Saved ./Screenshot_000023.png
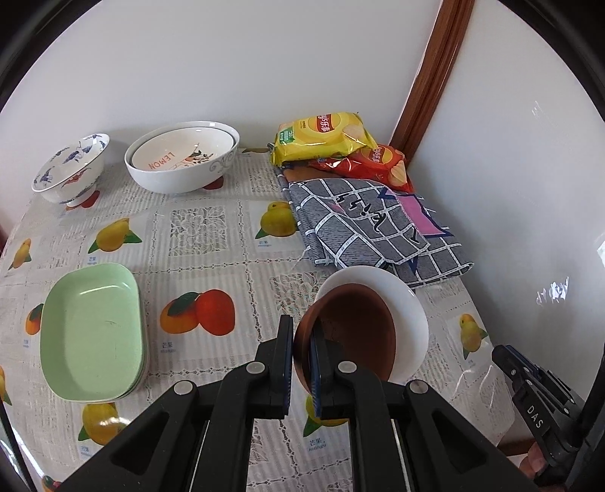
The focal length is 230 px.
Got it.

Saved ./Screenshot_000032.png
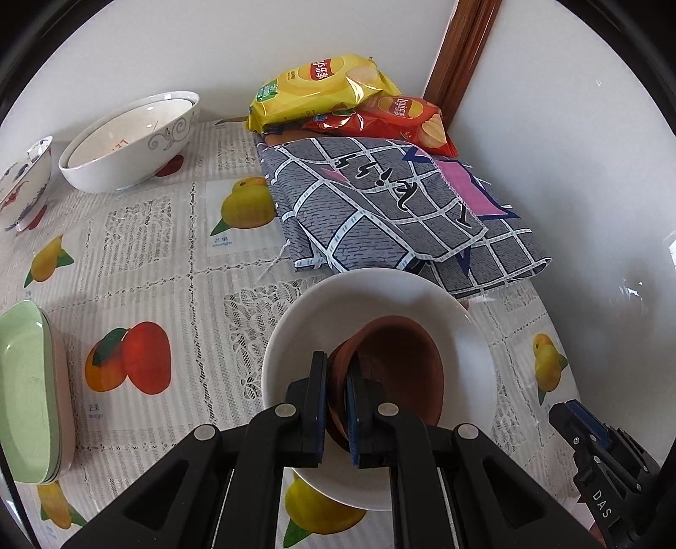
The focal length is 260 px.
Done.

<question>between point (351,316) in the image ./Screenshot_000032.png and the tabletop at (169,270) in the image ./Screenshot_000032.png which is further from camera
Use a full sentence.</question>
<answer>Of point (351,316) in the image ./Screenshot_000032.png and the tabletop at (169,270) in the image ./Screenshot_000032.png, the more remote from the camera is the tabletop at (169,270) in the image ./Screenshot_000032.png.</answer>
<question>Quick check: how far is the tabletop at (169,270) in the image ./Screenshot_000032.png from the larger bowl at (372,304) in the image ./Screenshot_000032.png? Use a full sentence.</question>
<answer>The Euclidean distance from the tabletop at (169,270) in the image ./Screenshot_000032.png to the larger bowl at (372,304) in the image ./Screenshot_000032.png measures 15.7 cm.</answer>
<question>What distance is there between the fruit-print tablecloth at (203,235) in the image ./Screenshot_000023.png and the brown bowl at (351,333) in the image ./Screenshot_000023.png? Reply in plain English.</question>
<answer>Straight-line distance, the fruit-print tablecloth at (203,235) in the image ./Screenshot_000023.png to the brown bowl at (351,333) in the image ./Screenshot_000023.png: 23.2 cm.</answer>
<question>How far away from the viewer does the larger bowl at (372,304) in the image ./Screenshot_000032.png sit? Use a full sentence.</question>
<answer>The distance from the camera to the larger bowl at (372,304) in the image ./Screenshot_000032.png is 14.3 cm.</answer>
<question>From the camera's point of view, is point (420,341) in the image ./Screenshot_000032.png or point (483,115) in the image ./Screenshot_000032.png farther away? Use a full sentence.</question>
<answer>Measured from the camera, the farther of point (483,115) in the image ./Screenshot_000032.png and point (420,341) in the image ./Screenshot_000032.png is point (483,115) in the image ./Screenshot_000032.png.</answer>
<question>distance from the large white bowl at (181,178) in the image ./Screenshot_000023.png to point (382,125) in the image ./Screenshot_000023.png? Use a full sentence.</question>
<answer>The straight-line distance between the large white bowl at (181,178) in the image ./Screenshot_000023.png and point (382,125) in the image ./Screenshot_000023.png is 51.3 cm.</answer>
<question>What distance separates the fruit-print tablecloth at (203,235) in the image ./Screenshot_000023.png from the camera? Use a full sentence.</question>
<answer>Measured from the camera, the fruit-print tablecloth at (203,235) in the image ./Screenshot_000023.png is 28.8 cm away.</answer>
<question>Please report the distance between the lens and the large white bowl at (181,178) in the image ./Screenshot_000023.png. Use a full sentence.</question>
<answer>Along the camera's viewing axis, the large white bowl at (181,178) in the image ./Screenshot_000023.png is 27.0 cm out.</answer>
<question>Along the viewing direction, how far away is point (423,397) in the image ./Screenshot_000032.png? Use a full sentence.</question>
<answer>The camera sees point (423,397) in the image ./Screenshot_000032.png at a depth of 12.7 cm.</answer>
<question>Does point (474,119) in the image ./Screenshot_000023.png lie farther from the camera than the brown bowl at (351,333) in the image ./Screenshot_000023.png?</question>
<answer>Yes.</answer>
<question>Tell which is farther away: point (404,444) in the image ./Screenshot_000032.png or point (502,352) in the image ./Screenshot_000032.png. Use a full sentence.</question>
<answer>Between point (502,352) in the image ./Screenshot_000032.png and point (404,444) in the image ./Screenshot_000032.png, the one that lies farther from the camera is point (502,352) in the image ./Screenshot_000032.png.</answer>
